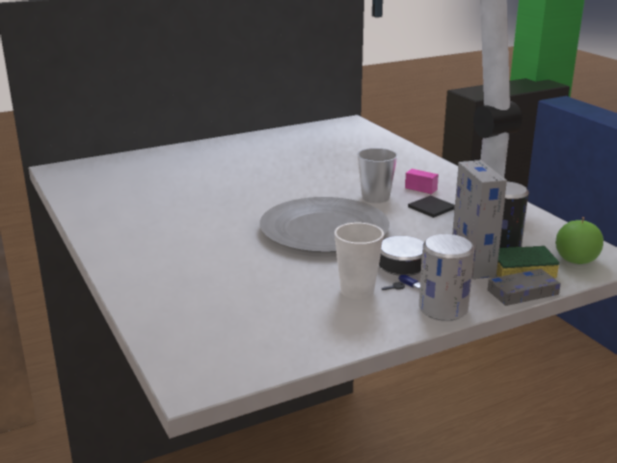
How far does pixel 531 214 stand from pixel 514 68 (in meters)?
2.046

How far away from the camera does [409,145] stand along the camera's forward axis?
186.1 centimetres

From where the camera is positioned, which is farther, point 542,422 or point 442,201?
point 542,422

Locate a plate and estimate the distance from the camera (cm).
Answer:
(317, 221), 145.9 cm

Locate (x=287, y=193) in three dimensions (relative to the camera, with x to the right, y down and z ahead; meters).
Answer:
(-0.042, -0.078, 1.592)

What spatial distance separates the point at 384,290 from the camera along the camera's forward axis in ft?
4.040

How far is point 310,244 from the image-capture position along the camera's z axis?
1.359 metres

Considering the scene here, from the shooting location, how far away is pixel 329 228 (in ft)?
4.698

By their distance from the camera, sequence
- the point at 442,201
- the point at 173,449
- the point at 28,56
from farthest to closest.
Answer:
the point at 173,449, the point at 28,56, the point at 442,201

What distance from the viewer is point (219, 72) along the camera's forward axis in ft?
6.080

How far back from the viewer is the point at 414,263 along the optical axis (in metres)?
1.264

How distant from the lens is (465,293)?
1137 millimetres

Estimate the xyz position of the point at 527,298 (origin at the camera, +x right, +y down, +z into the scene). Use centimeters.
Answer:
(33.6, 10.3, 119.8)

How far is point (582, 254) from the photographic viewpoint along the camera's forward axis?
1275 millimetres

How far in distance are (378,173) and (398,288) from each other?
34.4 cm

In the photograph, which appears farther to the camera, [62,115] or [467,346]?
[467,346]

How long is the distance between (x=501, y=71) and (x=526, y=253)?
36.6cm

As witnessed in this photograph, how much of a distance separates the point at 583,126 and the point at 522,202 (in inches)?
57.46
